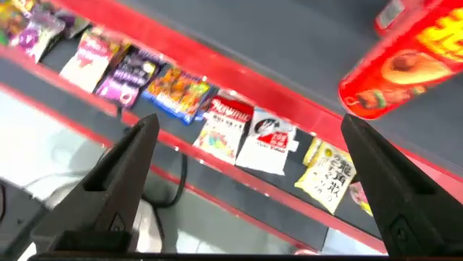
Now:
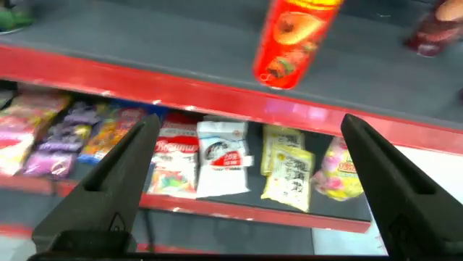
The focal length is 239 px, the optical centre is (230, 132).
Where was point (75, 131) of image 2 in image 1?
[144, 66]
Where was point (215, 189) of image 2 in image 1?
[254, 163]
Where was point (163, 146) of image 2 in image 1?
[219, 106]
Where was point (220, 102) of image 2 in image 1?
[292, 110]
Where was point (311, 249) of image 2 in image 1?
[323, 239]
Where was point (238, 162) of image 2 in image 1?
[284, 145]
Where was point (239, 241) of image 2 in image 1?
[258, 206]
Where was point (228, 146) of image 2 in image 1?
[280, 125]
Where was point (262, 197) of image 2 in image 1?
[295, 185]
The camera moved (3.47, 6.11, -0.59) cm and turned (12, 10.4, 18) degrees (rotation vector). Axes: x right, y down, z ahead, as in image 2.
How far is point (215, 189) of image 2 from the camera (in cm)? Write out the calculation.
Match in image 1: (254, 163)
Lens distortion: small
Without the rotation = (254, 163) rotated by (-12, -10.4, -18) degrees = (228, 212)
Parallax in y = 212 - 189 = 23 px
Pixels from centre = 212 - 132 = 80 px
Depth = (focal length * move down - pixels from centre * move ahead) / parallax = (239 * 6.11 - 80 * (-0.59)) / 23 = (1460.29 - (-47.2)) / 23 = 1507.49 / 23 = 65.5 cm
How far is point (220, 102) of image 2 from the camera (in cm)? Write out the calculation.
Match in image 1: (292, 110)
Lens distortion: small
Without the rotation = (292, 110) rotated by (-12, -10.4, -18) degrees = (246, 149)
Parallax in y = 149 - 102 = 47 px
Pixels from centre = 149 - 132 = 17 px
Depth = (focal length * move down - pixels from centre * move ahead) / parallax = (239 * 6.11 - 17 * (-0.59)) / 47 = (1460.29 - (-10.03)) / 47 = 1470.32 / 47 = 31.3 cm
